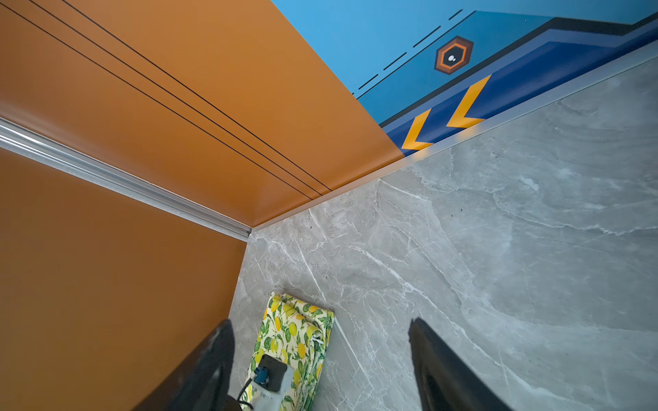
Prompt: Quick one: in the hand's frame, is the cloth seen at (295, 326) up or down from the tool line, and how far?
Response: down by 29.2 centimetres

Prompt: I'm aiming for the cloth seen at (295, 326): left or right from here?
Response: left

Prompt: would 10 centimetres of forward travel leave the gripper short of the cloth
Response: yes

